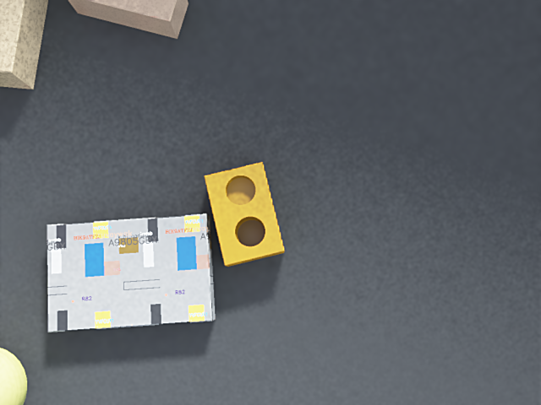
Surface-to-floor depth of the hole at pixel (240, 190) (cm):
0.9 centimetres
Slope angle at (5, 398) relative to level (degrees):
62 deg
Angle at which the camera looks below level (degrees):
82 deg
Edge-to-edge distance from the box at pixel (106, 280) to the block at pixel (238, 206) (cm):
0.5 centimetres
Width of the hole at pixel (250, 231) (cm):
2.0 centimetres
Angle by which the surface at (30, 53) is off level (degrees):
90 deg
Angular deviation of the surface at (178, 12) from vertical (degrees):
0 deg
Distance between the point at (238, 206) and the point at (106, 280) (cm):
10.1 centimetres
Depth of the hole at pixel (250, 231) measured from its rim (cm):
2.2 centimetres
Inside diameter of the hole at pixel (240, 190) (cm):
2.0 centimetres
